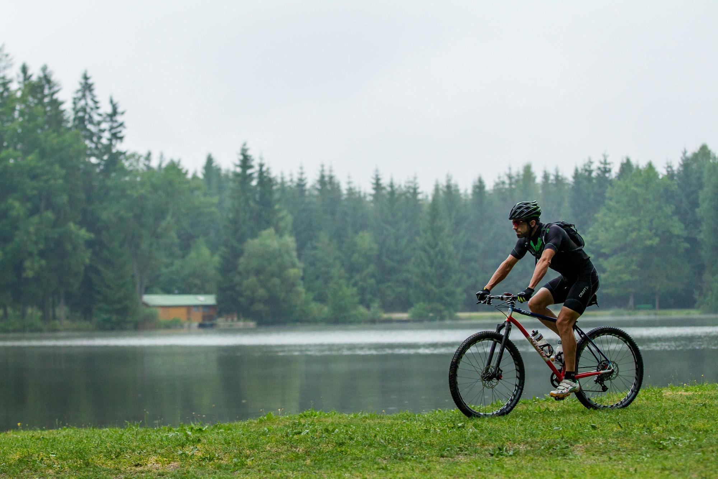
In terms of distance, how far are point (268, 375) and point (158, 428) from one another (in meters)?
14.1

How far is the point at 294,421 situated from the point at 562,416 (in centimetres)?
303

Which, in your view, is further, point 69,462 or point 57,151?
point 57,151

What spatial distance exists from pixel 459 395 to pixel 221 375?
1820cm

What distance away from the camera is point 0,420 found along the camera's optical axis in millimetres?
14945

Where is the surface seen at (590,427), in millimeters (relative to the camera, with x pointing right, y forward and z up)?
(2065, 6746, -1673)

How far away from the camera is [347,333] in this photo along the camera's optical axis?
57.6 m

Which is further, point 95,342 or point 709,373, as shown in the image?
point 95,342

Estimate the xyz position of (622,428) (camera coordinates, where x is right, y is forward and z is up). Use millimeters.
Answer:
(2316, 6660, -1658)

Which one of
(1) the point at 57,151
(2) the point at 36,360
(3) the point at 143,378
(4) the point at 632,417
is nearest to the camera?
(4) the point at 632,417

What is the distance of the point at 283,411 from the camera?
14.7 meters

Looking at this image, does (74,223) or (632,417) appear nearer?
(632,417)

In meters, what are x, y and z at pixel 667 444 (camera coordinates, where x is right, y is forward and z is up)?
(2.41, 5.91, -1.60)

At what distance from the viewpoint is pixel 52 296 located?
73.4 meters

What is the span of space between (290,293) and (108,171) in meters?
23.0

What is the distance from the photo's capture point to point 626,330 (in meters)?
43.5

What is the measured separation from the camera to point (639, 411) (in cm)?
757

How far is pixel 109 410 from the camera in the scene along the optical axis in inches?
653

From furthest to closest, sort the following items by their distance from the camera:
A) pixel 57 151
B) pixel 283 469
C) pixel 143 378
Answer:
pixel 57 151 > pixel 143 378 > pixel 283 469

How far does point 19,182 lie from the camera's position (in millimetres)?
67312

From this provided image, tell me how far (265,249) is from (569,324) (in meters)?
72.5

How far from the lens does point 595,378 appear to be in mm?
8008

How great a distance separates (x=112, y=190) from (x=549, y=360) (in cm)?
7499
